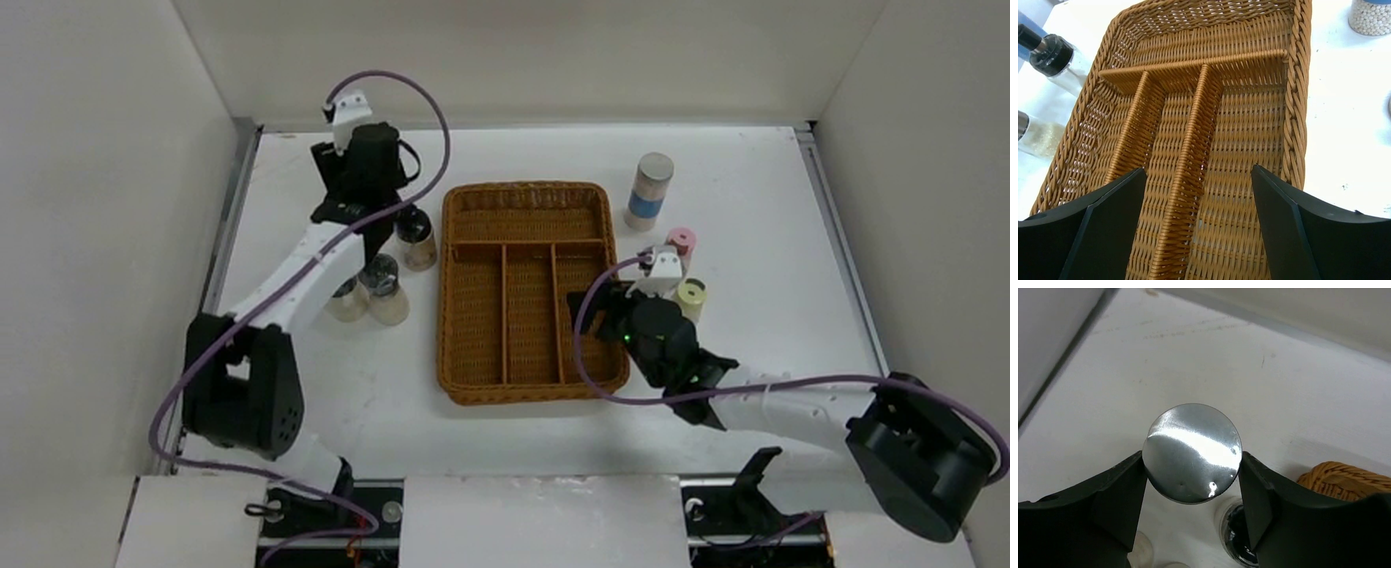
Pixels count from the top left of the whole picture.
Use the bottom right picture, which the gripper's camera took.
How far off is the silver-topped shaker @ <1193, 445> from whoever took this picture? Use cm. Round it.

13

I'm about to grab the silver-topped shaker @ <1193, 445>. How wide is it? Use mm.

56

